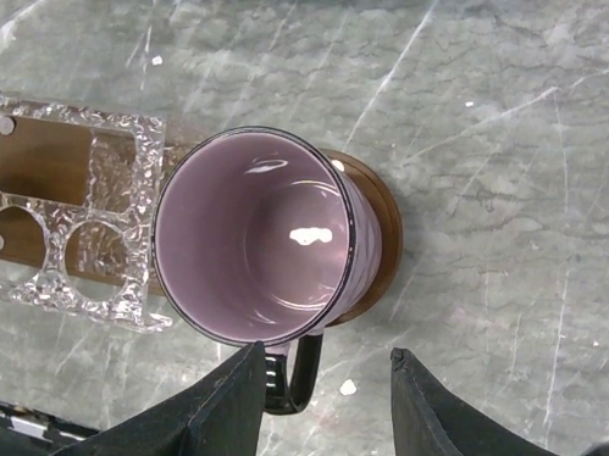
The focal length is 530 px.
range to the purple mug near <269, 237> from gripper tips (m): 0.160
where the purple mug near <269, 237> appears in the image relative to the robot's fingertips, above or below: above
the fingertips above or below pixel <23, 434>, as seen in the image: above
